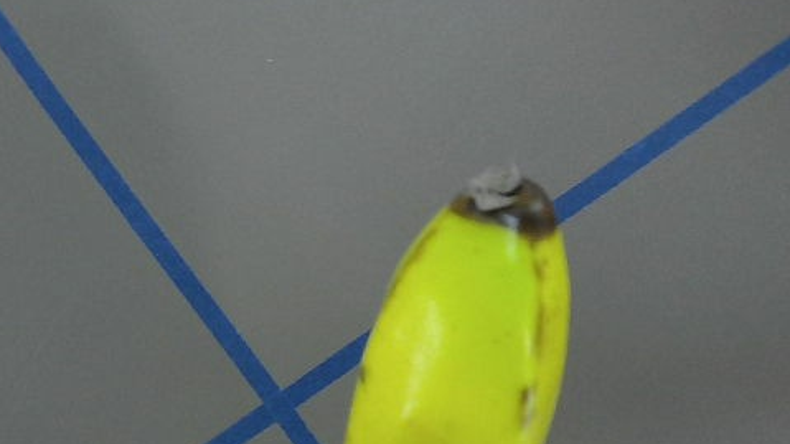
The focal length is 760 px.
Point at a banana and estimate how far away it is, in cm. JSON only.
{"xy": [465, 354], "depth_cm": 12.4}
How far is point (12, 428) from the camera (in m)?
0.350
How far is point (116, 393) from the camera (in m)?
0.346
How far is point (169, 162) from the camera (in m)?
0.337
